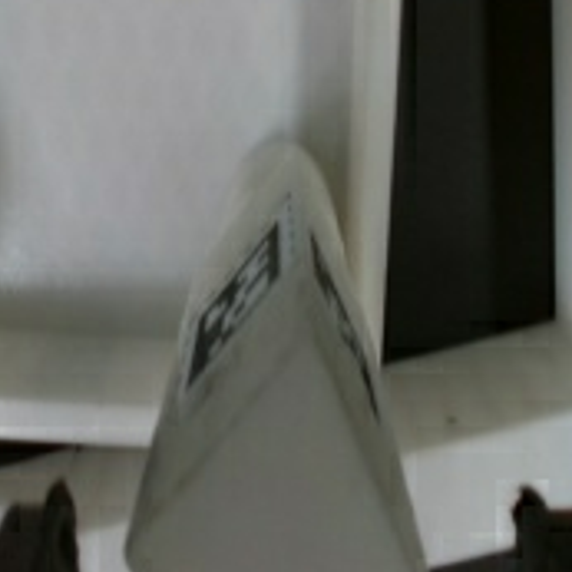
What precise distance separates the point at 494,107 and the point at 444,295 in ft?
0.11

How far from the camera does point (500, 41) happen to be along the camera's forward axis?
143mm

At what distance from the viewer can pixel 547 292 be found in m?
0.16

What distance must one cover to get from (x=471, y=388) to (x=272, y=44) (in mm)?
75

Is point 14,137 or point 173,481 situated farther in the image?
point 14,137

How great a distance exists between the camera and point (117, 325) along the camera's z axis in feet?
0.50

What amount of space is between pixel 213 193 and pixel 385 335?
0.06 m

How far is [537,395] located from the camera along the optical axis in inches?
5.43

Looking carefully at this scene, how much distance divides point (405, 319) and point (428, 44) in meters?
0.04

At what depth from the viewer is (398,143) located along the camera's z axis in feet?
0.48

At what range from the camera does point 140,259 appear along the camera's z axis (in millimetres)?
150

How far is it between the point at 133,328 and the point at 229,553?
9.6 cm

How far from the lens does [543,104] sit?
146 mm

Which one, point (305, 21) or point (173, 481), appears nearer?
point (173, 481)

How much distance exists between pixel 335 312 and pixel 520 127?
0.09 metres

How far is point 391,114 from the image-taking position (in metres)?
0.13

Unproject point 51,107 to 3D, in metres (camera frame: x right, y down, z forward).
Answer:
(-0.065, -0.028, 0.142)

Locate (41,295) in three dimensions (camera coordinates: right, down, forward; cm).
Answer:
(-7.2, 0.2, 15.2)

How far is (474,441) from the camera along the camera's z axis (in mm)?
132

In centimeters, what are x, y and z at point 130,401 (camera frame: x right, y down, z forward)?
(-4.2, 1.7, 13.9)
